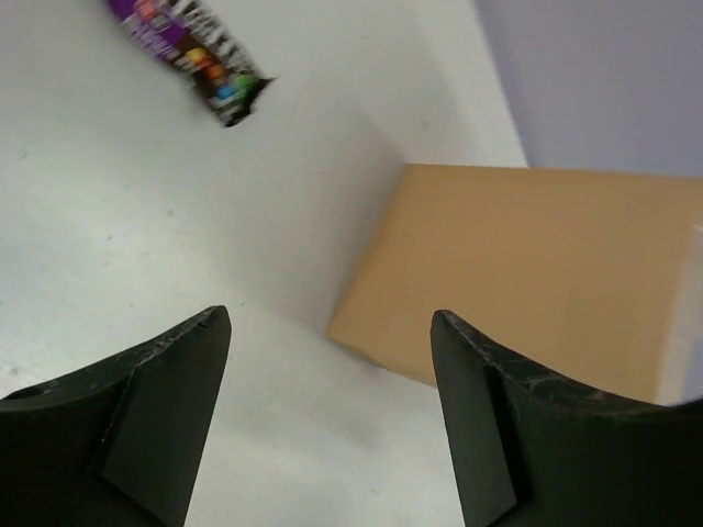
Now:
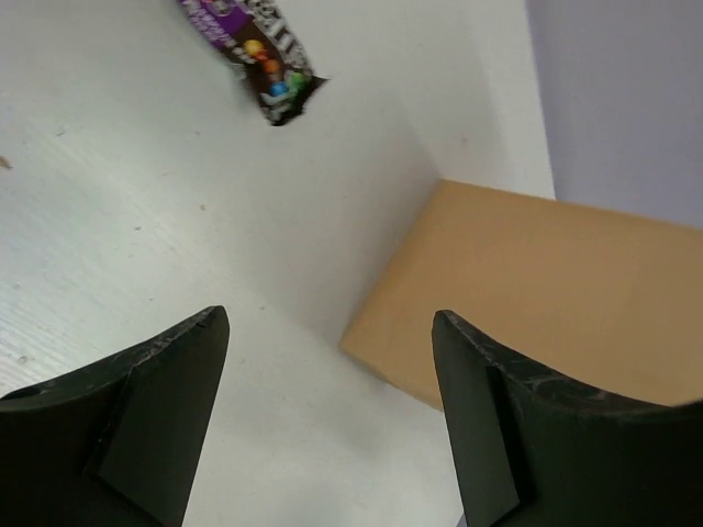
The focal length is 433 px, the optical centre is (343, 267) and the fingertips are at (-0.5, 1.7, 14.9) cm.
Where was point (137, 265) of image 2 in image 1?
[114, 272]
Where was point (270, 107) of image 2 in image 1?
[221, 109]
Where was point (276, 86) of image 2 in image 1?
[222, 89]
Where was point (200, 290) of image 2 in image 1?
[179, 291]
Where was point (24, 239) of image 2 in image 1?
[2, 259]
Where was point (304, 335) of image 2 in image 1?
[290, 327]
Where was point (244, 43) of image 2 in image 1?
[187, 52]
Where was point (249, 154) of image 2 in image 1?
[208, 157]
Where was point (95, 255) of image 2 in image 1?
[71, 267]
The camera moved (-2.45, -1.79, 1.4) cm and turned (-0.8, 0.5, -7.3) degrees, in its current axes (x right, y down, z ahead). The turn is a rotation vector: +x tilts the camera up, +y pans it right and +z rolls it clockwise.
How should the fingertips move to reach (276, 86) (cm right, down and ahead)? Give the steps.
In image 1: (222, 89)
Lens distortion: small
Without the rotation = (222, 89) rotated by (0.8, -0.5, 7.3) degrees = (241, 67)
Disparity in x = 241 - 276 = -35 px
Pixels from centre = 241 - 343 = -102 px
Depth = (focal length * move right - pixels from centre * move ahead) / disparity = (433 * (-2.45) - (-102) * 1.4) / (-35) = (-1060.85 - (-142.8)) / (-35) = -918.05 / (-35) = 26.2 cm
Right of the camera: about -4.1 cm
Down from the camera: about -11.1 cm
Offset = (right, down, depth) - fingertips = (-4.1, -11.1, 26.2) - (-0.5, 1.7, 14.9) = (-3.6, -12.8, 11.3) cm
If I closed now, would that point be between the fingertips? no
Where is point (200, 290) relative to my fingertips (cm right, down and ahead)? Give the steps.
In image 1: (179, 291)
Lens distortion: small
Without the rotation = (179, 291) rotated by (0.8, -0.5, 7.3) degrees = (173, 264)
Disparity in x = 173 - 200 = -27 px
Pixels from centre = 173 - 343 = -170 px
Depth = (focal length * move right - pixels from centre * move ahead) / disparity = (433 * (-2.45) - (-170) * 1.4) / (-27) = (-1060.85 - (-238)) / (-27) = -822.85 / (-27) = 30.5 cm
Right of the camera = (x - centre x) * depth / focal length = (200 - 343) * 30.5 / 433 = -10.1 cm
Down from the camera = (y - centre y) * depth / focal length = (290 - 267) * 30.5 / 433 = 1.6 cm
Offset = (right, down, depth) - fingertips = (-10.1, 1.6, 30.5) - (-0.5, 1.7, 14.9) = (-9.6, -0.1, 15.6) cm
If I closed now, would that point be between the fingertips? no
